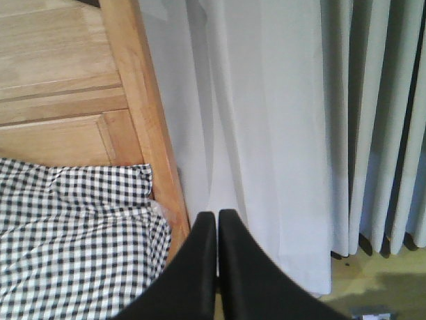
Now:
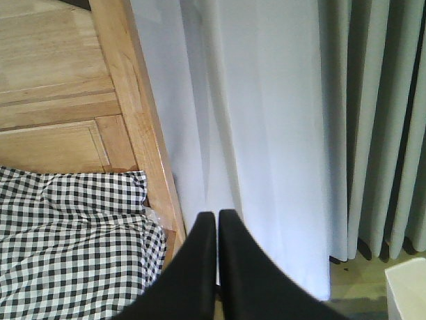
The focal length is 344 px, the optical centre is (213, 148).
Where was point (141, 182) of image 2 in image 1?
[147, 175]
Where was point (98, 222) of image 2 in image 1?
[105, 214]
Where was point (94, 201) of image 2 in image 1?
[101, 194]
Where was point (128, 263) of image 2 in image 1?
[134, 252]
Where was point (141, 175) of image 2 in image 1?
[147, 168]
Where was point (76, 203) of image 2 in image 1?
[83, 195]
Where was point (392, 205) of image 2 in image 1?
[392, 201]
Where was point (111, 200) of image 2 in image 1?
[118, 193]
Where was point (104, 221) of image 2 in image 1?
[111, 213]
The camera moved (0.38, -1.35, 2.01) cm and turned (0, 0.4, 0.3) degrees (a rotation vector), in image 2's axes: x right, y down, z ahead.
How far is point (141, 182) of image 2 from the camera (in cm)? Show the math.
Same point in image 1: (147, 175)
Lens distortion: small
Corrected for the turn = (147, 175) rotated by (0, -0.4, -0.3) degrees = (145, 175)
Shift in y = 175 - 182 = -7 px, too small to triangulate
Estimated depth ≈ 83.6 cm
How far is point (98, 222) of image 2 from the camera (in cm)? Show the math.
Same point in image 1: (105, 214)
Lens distortion: small
Corrected for the turn = (105, 214) rotated by (0, -0.4, -0.3) degrees = (103, 215)
Shift in y = 215 - 222 = -7 px, too small to triangulate
Estimated depth ≈ 77.4 cm
